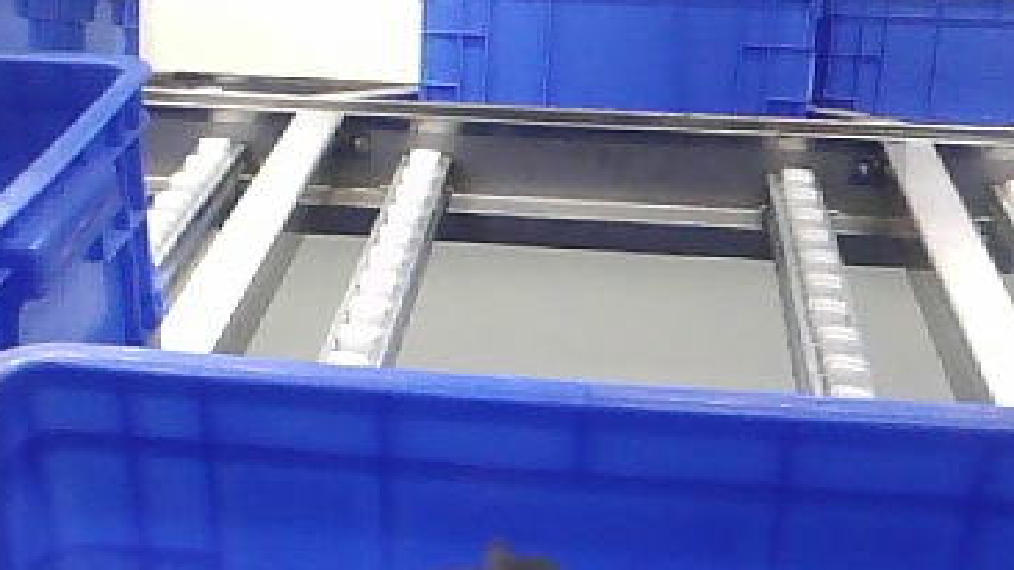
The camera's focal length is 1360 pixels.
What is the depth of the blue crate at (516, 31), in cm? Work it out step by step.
True size ≈ 42.0 cm
Opposite edges: (425, 30), (813, 44)
Size in pixels = sqrt((813 - 425)^2 + (44 - 30)^2) = 388 px
Distance = focal length * true size / size in pixels = 1360 * 42.0 / 388 = 147.2 cm
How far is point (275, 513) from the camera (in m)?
0.501
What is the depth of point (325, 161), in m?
1.105
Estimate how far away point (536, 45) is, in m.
1.500
